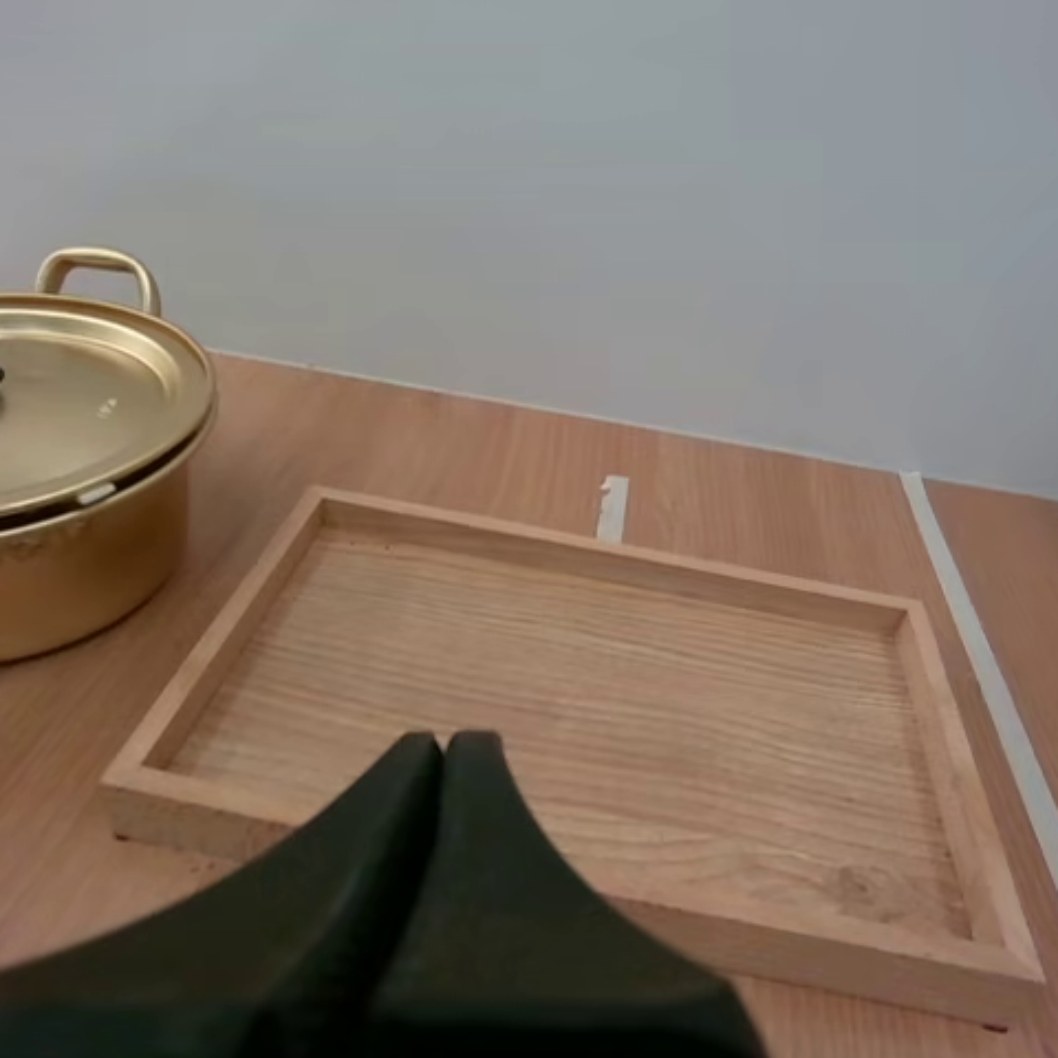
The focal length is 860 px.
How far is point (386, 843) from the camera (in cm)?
8.1
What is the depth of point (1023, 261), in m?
0.412
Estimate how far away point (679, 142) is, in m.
0.404
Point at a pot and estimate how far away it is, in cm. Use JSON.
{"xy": [18, 430], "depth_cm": 28.2}
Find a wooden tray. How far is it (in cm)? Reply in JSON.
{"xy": [739, 748], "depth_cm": 29.6}
